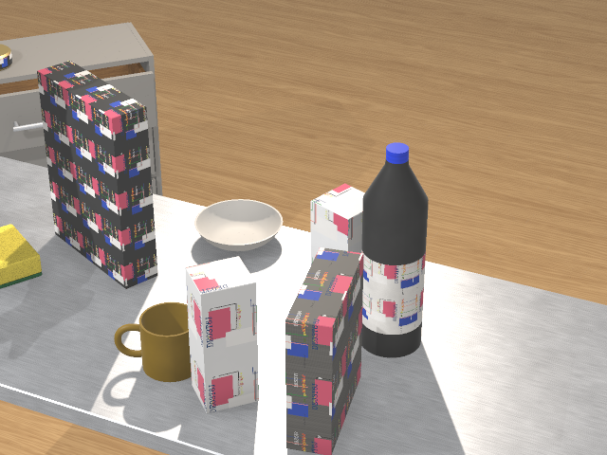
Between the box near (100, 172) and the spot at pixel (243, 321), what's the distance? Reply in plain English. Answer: Looks like 0.4 m.
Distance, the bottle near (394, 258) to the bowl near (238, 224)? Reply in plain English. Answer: It's about 0.5 m.
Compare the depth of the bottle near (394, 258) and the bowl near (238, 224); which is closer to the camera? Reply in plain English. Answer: The bottle, it seems.
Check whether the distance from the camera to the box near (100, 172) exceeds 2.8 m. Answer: no
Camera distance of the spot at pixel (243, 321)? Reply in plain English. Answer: It's roughly 1.8 m from the lens.
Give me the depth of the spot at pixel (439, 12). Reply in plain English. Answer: It's 5.3 m away.
